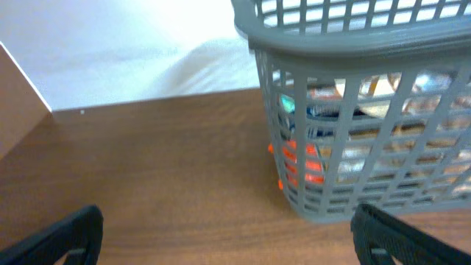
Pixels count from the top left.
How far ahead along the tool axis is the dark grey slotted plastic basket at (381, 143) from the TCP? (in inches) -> 4.2 in
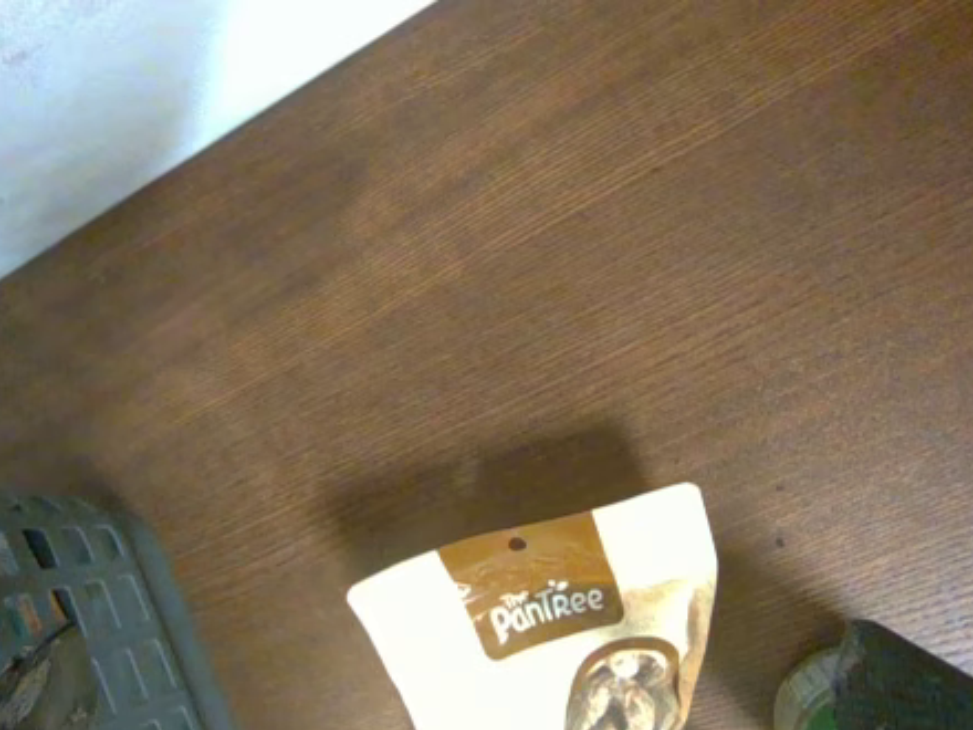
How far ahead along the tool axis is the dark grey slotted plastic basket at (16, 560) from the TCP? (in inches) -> 7.2 in
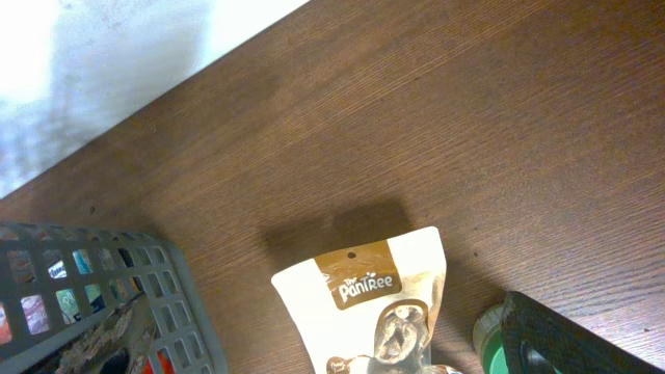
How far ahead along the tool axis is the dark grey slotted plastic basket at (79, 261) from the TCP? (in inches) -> 5.9 in
